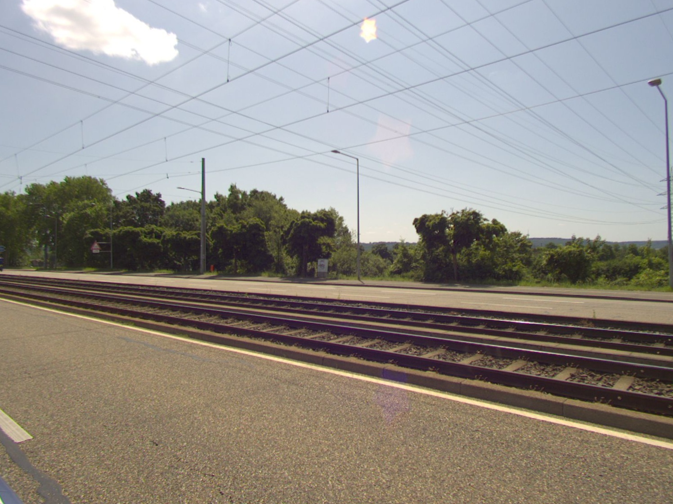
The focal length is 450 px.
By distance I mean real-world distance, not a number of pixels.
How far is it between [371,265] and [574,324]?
35.3 metres

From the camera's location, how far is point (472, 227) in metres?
24.8

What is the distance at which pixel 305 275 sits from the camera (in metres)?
35.6

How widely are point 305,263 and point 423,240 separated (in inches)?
405

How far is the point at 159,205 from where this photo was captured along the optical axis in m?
74.6

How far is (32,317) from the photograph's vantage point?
11.8 meters

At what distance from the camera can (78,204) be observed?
79.6m

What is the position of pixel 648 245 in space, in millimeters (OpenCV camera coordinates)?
(16533, -361, 23671)

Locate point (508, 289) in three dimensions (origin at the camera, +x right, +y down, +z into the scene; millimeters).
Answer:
(8549, 1806, 22222)

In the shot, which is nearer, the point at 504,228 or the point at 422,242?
the point at 504,228

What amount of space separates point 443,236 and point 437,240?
0.65 metres

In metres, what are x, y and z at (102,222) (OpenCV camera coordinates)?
(-37.32, -4.58, 71.97)

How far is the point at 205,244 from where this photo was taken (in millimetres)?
46008

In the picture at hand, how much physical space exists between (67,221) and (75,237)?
266 cm

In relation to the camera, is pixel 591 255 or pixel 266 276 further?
pixel 266 276

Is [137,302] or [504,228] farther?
[504,228]

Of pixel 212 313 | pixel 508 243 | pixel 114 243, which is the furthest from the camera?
pixel 114 243

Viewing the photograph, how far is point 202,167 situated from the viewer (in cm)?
4534

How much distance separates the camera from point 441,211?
26.5 metres

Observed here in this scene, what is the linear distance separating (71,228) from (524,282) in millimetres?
70115

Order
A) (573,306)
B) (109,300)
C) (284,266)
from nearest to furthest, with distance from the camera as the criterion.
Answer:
(573,306) < (109,300) < (284,266)

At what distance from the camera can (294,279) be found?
3547cm

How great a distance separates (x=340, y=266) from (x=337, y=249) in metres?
1.73
